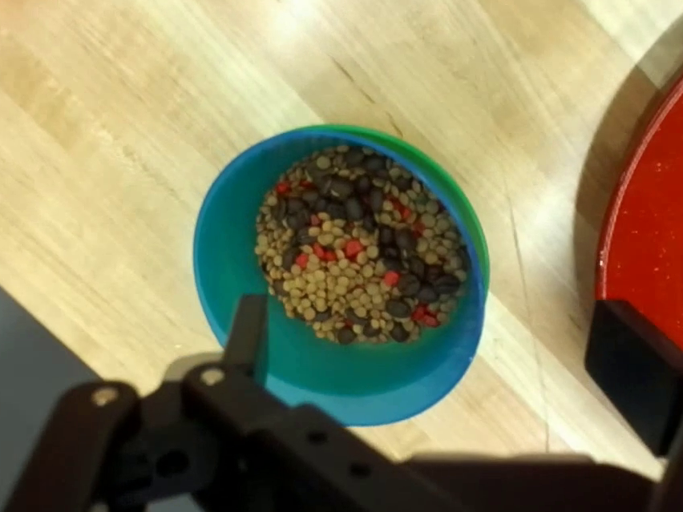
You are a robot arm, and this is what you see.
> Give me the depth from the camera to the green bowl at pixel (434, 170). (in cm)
24.1 cm
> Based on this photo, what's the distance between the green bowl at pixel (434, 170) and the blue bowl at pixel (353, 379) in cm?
10.5 cm
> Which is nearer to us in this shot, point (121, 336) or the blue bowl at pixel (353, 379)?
The blue bowl at pixel (353, 379)
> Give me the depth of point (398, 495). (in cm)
7.6 cm
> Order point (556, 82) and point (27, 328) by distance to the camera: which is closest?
Point (556, 82)
